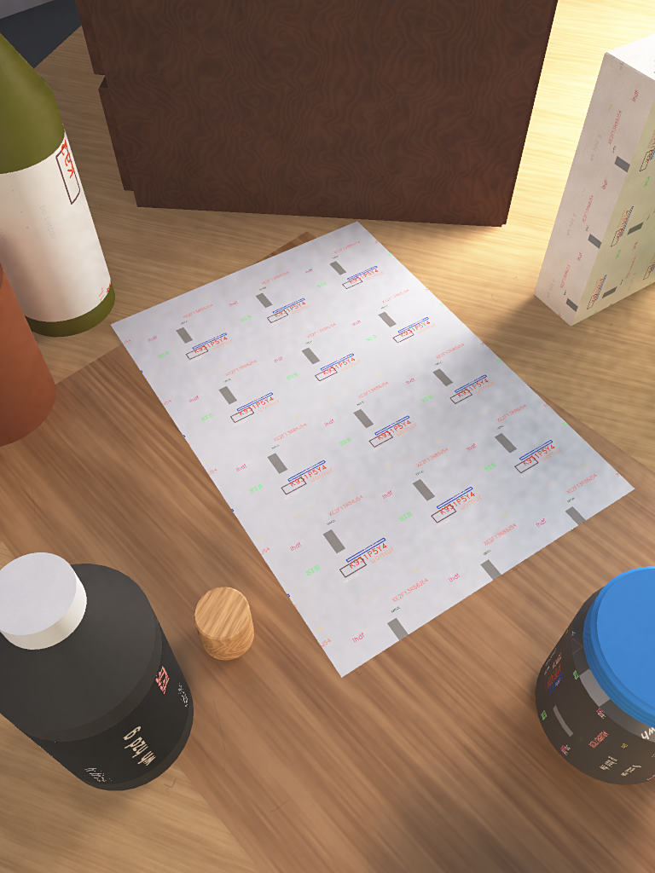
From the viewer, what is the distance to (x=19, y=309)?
17.34 inches

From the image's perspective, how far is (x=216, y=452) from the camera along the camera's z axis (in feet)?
1.540

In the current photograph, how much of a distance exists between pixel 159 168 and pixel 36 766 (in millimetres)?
424

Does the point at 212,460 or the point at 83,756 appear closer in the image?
the point at 83,756

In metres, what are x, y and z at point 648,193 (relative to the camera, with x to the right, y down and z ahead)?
(0.196, -0.148, 0.462)

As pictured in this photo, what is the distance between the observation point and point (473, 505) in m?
0.447

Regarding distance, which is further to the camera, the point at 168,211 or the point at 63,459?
the point at 168,211

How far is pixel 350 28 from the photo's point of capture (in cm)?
48.4

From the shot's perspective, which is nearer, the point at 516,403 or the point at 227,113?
the point at 516,403

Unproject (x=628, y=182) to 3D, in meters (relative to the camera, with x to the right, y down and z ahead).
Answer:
(0.175, -0.147, 0.440)

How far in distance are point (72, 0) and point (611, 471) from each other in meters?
2.583

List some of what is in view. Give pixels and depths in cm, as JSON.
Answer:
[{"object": "bottle", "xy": [90, 672], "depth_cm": 27.0}]

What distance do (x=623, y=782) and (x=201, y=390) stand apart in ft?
1.071

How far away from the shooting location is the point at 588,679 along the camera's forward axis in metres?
0.308

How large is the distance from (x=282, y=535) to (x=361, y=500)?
0.051m

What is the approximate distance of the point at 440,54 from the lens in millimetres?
492

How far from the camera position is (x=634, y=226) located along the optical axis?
482 mm

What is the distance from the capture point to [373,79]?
51.0cm
